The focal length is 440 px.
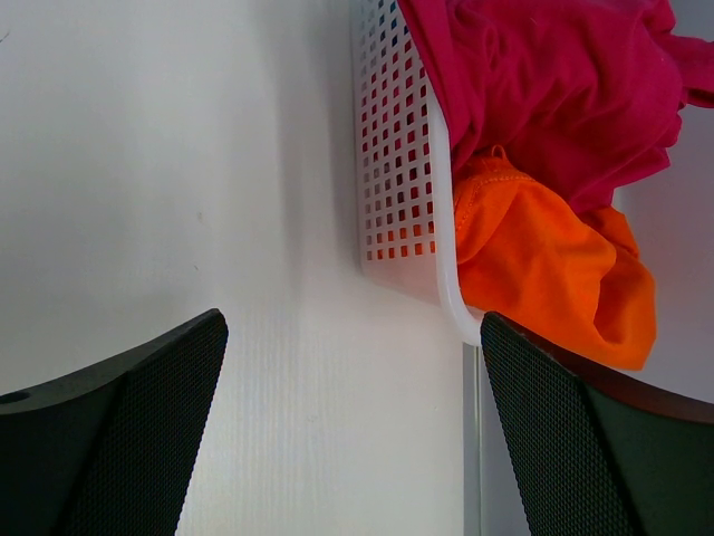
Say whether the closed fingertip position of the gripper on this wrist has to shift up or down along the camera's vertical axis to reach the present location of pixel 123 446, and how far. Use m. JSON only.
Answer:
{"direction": "down", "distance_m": 0.018}

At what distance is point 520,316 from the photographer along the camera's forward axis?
0.790 ft

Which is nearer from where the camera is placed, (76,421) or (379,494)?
(76,421)

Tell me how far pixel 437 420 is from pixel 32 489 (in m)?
0.332

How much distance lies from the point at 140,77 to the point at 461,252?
0.627 ft

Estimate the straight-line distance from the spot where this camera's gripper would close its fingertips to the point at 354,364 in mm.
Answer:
164

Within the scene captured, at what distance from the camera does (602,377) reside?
89 mm

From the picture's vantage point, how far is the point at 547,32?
0.742 feet

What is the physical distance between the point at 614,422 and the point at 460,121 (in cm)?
17.4

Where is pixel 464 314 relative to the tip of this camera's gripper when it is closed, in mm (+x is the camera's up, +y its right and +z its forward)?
(-5, 55, 67)

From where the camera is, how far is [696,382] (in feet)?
1.119

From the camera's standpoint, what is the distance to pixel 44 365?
0.191 metres

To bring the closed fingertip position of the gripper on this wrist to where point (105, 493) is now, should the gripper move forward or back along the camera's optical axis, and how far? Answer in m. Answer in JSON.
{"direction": "back", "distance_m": 0.069}

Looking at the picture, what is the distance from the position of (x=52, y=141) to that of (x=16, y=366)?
0.101 metres

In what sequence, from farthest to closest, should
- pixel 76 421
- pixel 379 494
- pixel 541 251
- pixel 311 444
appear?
pixel 379 494 → pixel 311 444 → pixel 541 251 → pixel 76 421

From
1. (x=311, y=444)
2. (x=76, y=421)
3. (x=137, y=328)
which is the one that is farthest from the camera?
(x=311, y=444)

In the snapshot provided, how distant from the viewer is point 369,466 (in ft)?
1.021

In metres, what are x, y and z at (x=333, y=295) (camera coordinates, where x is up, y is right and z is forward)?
(-0.019, -0.017, 0.296)

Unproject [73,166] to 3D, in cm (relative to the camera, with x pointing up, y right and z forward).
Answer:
(4.7, -13.3, 20.2)

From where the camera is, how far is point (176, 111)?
23.4cm

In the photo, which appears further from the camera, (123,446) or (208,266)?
(208,266)

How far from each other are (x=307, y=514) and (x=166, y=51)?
285mm

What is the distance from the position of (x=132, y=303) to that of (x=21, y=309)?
0.044 m

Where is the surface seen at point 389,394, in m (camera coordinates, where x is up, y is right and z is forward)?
(-0.095, 0.023, 0.327)

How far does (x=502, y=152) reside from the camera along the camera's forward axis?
0.943 feet

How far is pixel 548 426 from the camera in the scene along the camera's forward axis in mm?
97
